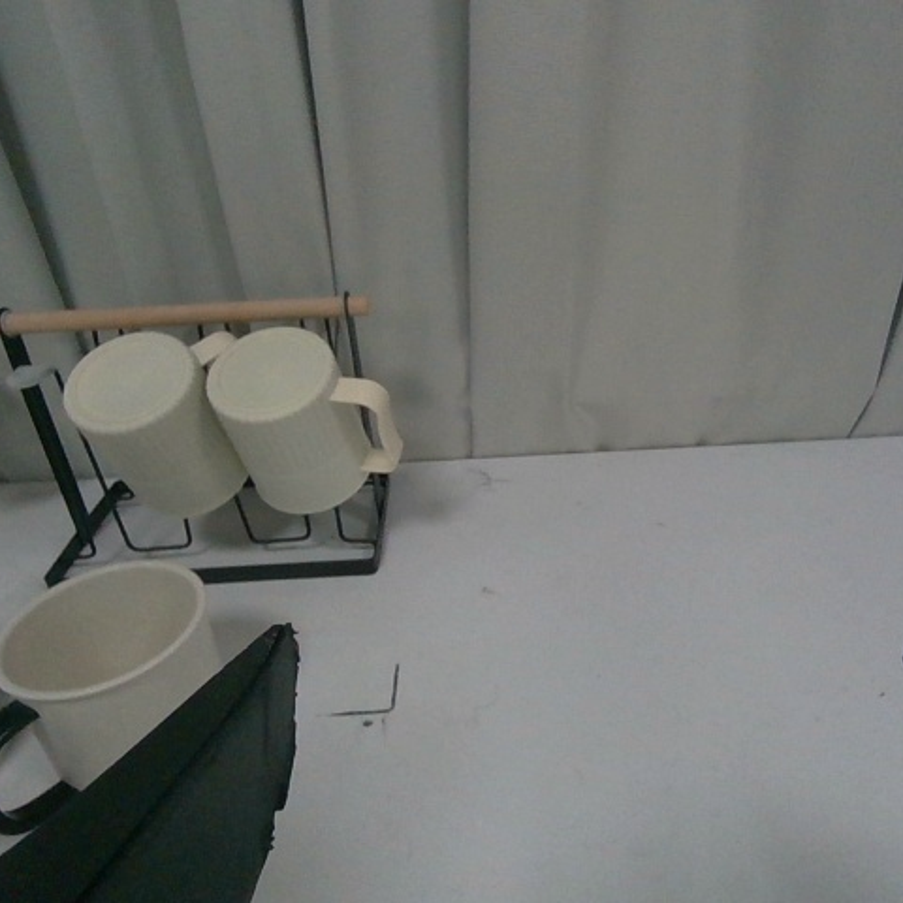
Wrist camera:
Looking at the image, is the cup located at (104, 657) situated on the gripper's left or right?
Easy: left.

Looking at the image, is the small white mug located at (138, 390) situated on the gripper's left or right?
Easy: left.

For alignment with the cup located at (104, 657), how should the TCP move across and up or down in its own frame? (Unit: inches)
Move 8.7 inches left and 8.4 inches down.

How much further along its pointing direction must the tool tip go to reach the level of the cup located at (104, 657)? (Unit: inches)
Around 8.2 inches to go.

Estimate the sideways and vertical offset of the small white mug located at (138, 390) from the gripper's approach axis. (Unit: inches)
It's 8.4 inches left and 4.0 inches down.

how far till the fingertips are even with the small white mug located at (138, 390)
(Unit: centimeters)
29.7 centimeters.

